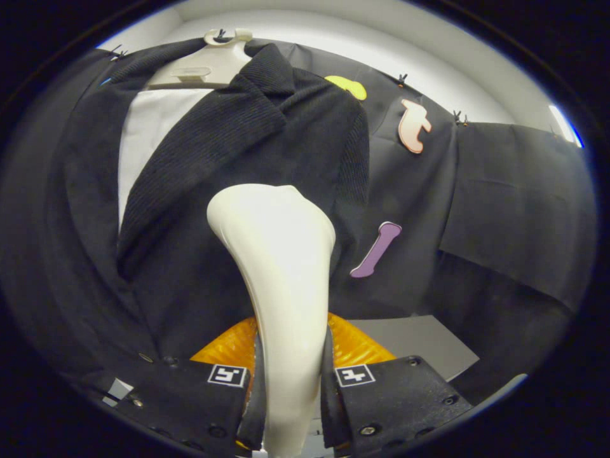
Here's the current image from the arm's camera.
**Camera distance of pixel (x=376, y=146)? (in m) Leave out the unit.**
0.647

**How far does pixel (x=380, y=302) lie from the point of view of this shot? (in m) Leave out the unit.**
0.882

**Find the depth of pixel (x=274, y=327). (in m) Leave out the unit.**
0.094

